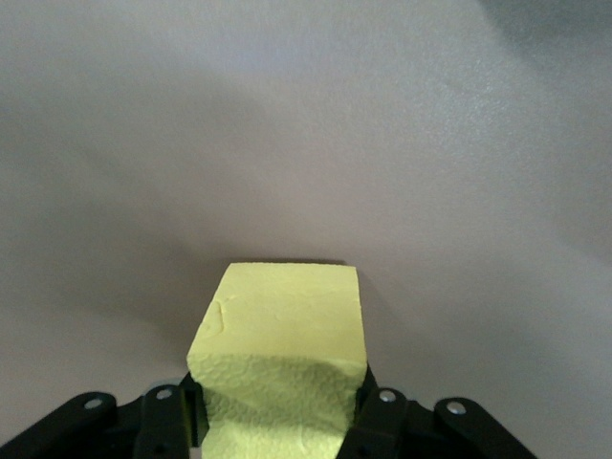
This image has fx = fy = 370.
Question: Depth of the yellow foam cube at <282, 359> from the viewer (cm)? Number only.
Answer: 11.3

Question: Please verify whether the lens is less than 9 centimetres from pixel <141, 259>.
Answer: no

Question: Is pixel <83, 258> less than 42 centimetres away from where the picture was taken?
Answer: yes

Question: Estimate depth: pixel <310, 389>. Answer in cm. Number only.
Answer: 11.7

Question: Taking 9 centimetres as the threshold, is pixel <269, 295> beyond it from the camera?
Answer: yes

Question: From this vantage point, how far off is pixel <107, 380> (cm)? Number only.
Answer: 19.8

